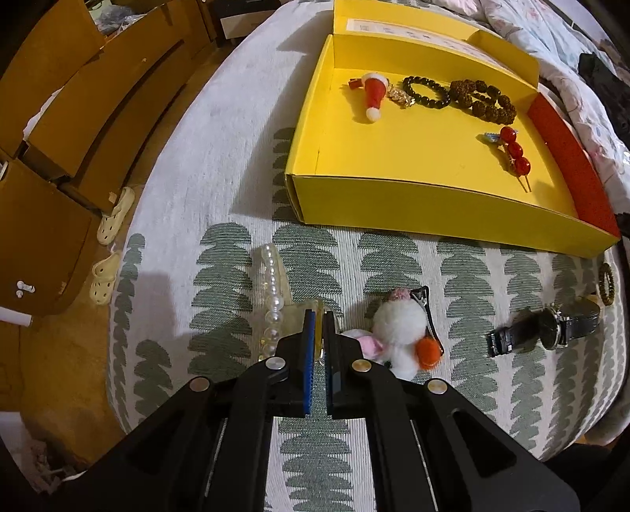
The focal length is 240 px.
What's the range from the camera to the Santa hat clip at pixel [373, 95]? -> roughly 20.1 cm
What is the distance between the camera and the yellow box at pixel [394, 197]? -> roughly 13.3 cm
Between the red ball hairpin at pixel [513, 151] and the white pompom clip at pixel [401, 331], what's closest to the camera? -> the white pompom clip
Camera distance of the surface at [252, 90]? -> roughly 23.8 cm
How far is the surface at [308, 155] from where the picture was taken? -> roughly 15.7 cm
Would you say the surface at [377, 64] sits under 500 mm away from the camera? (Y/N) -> Y
